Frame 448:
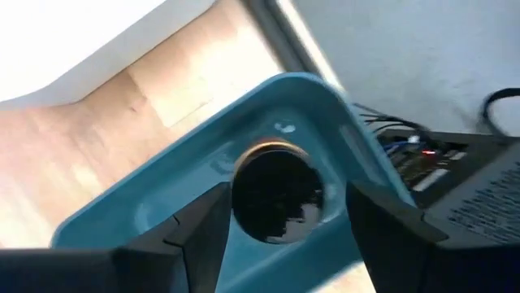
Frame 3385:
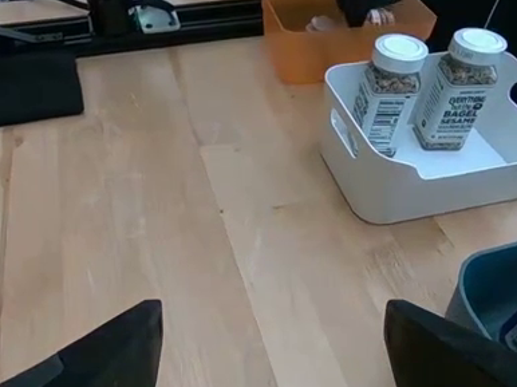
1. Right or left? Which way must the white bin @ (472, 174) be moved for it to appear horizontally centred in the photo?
left
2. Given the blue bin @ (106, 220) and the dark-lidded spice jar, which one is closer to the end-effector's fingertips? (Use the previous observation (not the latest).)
dark-lidded spice jar
